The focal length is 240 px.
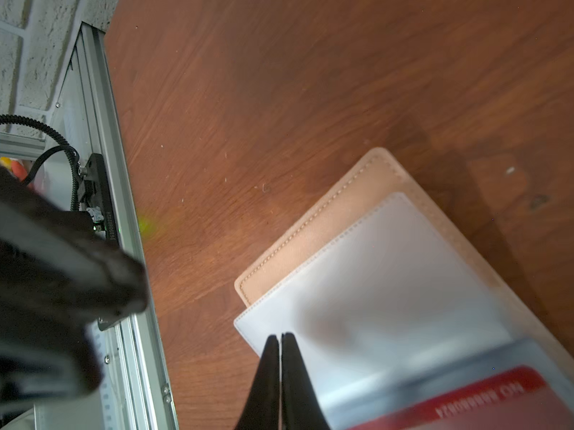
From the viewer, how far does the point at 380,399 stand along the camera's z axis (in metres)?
0.101

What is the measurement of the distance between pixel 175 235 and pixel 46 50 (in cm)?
41.7

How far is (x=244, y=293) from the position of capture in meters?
0.159

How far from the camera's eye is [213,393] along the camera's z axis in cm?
18.0

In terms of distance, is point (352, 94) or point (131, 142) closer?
point (352, 94)

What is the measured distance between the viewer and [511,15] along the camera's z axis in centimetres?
8.4

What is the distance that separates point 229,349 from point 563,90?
0.200 m

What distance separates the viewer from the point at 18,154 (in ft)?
1.552

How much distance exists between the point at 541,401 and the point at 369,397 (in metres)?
0.054

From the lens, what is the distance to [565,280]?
0.078 meters

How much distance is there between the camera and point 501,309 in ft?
0.283

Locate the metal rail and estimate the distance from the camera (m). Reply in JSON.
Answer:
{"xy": [113, 156], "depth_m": 0.286}

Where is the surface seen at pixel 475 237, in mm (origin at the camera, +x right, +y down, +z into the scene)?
(69, 8, 91)

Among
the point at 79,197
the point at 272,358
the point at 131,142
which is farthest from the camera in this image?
the point at 79,197

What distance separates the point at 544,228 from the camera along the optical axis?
0.265 ft

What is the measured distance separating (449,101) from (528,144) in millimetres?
29

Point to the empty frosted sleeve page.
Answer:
[378,268]

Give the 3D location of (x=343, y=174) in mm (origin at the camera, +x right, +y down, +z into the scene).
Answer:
(28, -19, 120)

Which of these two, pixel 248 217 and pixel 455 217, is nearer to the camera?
pixel 455 217
